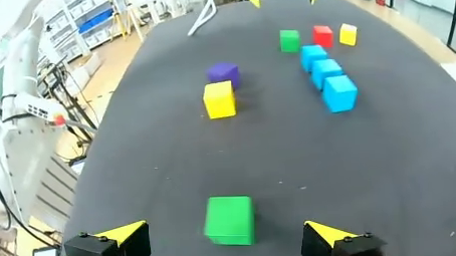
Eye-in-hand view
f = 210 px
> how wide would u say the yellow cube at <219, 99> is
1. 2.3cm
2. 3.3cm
2
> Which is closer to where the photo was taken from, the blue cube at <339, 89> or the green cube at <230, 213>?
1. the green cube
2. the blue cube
1
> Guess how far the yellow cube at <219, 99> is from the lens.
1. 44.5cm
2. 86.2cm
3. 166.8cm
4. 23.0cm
4
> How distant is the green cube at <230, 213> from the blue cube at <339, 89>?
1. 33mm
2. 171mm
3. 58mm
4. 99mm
2
